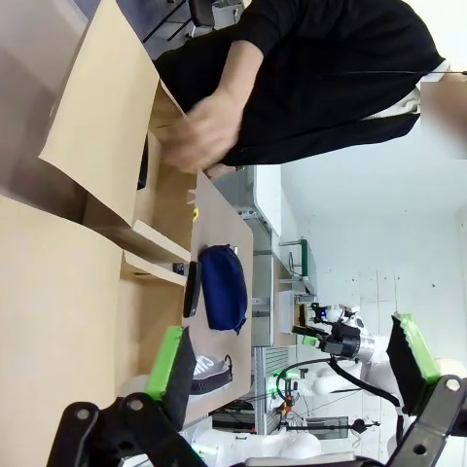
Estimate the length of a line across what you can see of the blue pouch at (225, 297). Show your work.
Real span: about 22.0 cm
Opposite edges: (217, 245), (231, 329)
Apparent span = sqrt((231 - 217)^2 + (329 - 245)^2) = 85 px
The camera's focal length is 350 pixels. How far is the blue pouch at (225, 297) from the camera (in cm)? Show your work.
Distance from the camera = focal length * real span / apparent span = 350 * 22.0 / 85 = 90.6 cm
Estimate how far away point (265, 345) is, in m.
1.993
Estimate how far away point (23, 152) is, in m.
0.328
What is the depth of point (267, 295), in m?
2.066
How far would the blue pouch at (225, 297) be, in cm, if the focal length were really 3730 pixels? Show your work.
Distance from the camera = focal length * real span / apparent span = 3730 * 22.0 / 85 = 965.4 cm
